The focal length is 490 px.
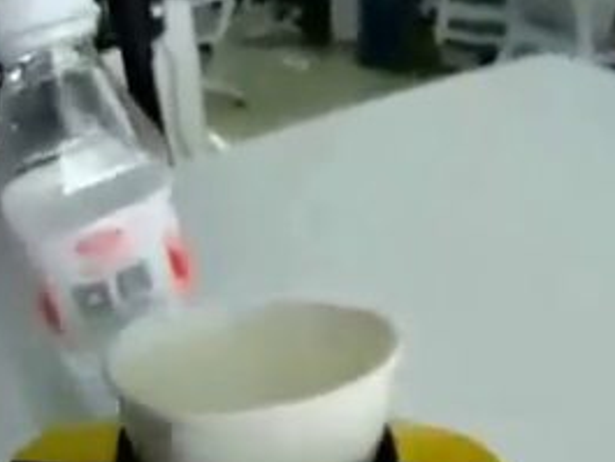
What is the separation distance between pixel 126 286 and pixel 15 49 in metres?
0.07

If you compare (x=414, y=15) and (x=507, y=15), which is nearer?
(x=507, y=15)

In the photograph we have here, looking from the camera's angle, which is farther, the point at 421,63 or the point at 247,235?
the point at 421,63

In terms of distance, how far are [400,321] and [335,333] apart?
14.2cm

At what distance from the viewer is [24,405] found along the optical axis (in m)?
0.20

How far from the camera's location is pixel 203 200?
358 mm

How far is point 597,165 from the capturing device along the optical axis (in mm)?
382

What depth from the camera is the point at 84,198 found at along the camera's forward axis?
0.401ft

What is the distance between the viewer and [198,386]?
8.5 cm

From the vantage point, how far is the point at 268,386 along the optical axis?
3.42 inches

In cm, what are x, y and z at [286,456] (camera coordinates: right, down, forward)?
(-0.3, 3.9, 7.9)

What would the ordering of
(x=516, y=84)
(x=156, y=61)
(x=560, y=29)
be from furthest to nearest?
(x=560, y=29) → (x=516, y=84) → (x=156, y=61)

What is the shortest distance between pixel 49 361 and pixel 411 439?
20.0cm

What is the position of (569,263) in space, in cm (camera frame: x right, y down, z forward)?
(16.3, 2.1, 27.5)

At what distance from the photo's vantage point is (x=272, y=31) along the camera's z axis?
425.1cm

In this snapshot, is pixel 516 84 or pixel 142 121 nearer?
pixel 142 121

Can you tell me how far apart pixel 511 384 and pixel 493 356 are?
0.74 inches

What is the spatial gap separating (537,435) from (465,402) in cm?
3.6

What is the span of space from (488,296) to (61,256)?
0.21m

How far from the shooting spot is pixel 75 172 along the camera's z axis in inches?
4.70

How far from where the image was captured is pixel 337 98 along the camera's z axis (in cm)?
298.1

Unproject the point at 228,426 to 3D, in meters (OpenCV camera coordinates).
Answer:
(-0.012, 0.032, 0.075)

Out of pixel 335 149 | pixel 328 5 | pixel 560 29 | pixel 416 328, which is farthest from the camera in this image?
pixel 328 5
